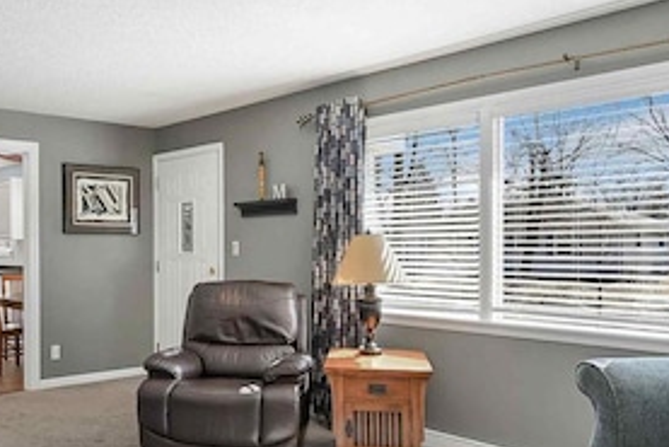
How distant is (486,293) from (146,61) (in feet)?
7.96

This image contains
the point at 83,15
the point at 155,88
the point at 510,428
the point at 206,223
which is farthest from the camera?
the point at 206,223

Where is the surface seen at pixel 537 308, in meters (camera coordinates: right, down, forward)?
(1.05, 0.46, 4.03)

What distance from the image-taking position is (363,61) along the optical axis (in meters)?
4.49

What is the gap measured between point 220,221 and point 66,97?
1589 millimetres

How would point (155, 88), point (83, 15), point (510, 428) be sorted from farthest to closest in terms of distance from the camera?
point (155, 88) > point (510, 428) > point (83, 15)

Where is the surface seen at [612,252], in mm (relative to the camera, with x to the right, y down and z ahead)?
(1331, 154, 3811)

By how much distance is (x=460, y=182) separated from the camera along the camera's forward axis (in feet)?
14.2

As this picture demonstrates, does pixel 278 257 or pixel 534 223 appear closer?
pixel 534 223

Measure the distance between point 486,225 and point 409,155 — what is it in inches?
27.2

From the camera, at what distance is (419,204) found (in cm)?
452

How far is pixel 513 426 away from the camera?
4010mm

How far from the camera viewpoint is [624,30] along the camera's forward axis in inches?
149

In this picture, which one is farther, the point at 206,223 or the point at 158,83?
the point at 206,223

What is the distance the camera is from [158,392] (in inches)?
143

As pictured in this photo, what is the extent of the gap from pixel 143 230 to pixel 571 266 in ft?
12.4

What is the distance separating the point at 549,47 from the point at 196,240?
3194mm

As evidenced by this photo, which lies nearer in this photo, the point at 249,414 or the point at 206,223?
the point at 249,414

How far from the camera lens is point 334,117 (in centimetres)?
479

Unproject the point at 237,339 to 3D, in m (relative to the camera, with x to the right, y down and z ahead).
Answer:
(-0.62, 0.73, 4.31)

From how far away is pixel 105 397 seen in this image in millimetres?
5152

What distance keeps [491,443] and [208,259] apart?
9.11 ft

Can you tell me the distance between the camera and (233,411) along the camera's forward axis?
3547mm
